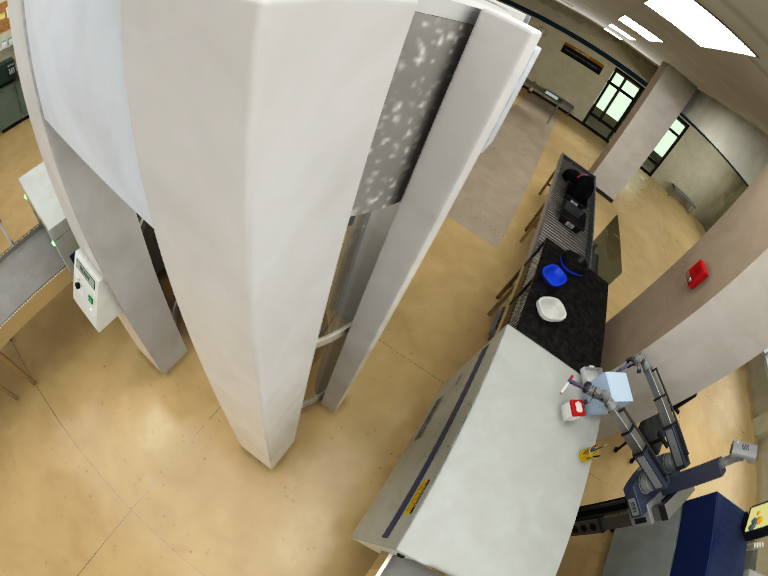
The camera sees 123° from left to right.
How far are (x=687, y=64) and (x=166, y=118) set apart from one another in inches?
227.17

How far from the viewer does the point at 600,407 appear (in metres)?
1.831

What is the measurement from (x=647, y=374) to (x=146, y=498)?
12.005 ft

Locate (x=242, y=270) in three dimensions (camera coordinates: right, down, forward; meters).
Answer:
(-0.207, -0.026, 0.496)

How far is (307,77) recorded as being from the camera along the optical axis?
12.96 inches

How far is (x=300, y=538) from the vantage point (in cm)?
208.9

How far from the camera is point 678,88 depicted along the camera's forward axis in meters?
4.515

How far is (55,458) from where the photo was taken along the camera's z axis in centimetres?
173.8

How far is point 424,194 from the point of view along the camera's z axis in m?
1.070

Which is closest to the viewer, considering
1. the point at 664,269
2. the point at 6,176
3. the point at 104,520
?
the point at 104,520

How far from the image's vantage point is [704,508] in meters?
1.671

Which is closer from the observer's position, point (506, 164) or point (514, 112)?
point (506, 164)

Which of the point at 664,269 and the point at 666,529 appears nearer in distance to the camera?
the point at 666,529

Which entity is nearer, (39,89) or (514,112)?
(39,89)

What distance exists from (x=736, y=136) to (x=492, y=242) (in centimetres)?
408.2

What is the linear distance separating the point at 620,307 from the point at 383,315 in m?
4.787

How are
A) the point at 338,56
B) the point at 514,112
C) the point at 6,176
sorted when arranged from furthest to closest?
the point at 514,112 → the point at 6,176 → the point at 338,56

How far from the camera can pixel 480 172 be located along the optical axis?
5628mm

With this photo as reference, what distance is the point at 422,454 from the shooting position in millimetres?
2028

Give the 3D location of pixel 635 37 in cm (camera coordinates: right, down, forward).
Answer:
(465.9, -464.1, 430.2)

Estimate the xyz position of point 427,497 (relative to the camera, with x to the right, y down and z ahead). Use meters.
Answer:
(0.199, 0.961, 1.442)

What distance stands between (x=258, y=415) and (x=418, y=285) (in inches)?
110.62

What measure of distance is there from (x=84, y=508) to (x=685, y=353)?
4650 millimetres
